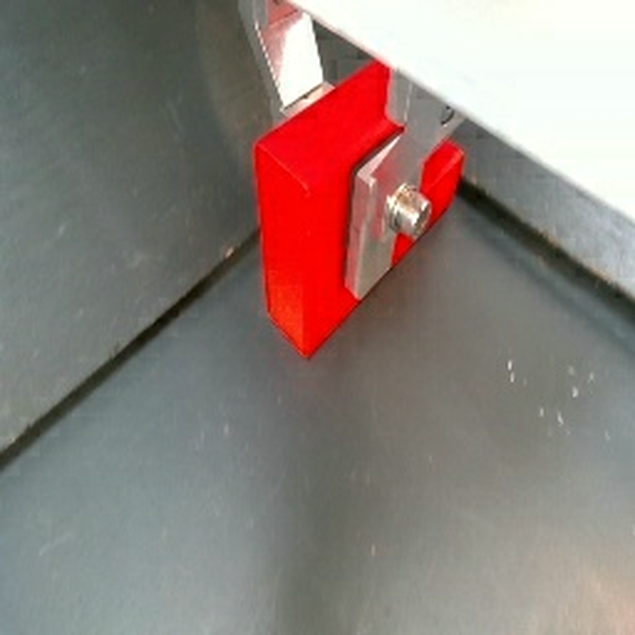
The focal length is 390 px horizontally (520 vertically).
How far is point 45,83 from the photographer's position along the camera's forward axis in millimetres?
127

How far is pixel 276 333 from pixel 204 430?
4.0cm

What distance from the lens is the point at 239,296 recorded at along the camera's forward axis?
167 mm

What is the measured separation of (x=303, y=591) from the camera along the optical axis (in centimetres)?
11.8

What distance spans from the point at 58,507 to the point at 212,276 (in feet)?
0.279

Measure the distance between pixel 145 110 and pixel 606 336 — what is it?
20.0 cm

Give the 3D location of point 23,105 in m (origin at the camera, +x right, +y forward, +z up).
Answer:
(-0.093, 0.125, 0.052)

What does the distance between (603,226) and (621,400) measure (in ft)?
0.182

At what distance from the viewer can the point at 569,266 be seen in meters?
0.175

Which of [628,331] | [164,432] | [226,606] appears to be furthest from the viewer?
[628,331]

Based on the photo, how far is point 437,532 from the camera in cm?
12.7

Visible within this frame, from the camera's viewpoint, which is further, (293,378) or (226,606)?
(293,378)

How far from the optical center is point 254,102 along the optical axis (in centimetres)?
17.0

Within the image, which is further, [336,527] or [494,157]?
[494,157]

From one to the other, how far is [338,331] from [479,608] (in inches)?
3.40

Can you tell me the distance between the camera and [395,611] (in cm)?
11.7

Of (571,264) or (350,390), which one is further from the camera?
(571,264)

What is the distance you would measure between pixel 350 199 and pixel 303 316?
0.038 m

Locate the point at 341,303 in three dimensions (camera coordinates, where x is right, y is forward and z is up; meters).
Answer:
(0.012, 0.156, 0.005)

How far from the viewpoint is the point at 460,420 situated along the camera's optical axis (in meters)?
0.145

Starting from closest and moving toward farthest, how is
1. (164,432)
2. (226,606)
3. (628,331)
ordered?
(226,606), (164,432), (628,331)

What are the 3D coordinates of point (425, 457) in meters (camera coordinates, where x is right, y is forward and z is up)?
(0.041, 0.138, -0.037)

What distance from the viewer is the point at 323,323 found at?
0.509 feet
